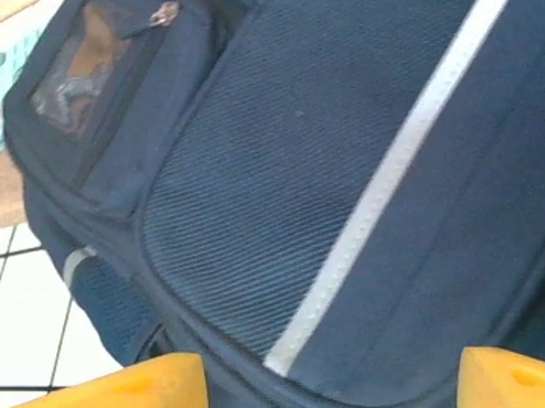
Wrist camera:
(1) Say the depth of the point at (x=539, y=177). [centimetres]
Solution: 17.0 cm from the camera.
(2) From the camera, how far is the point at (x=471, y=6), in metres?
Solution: Approximately 0.203 m.
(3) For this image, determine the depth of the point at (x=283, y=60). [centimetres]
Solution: 24.4 cm from the camera.
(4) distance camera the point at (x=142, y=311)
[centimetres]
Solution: The depth is 30.9 cm.
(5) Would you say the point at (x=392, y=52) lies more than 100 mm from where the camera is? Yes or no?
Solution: Yes.
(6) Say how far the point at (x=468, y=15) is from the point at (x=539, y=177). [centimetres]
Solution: They're about 6.8 cm apart.
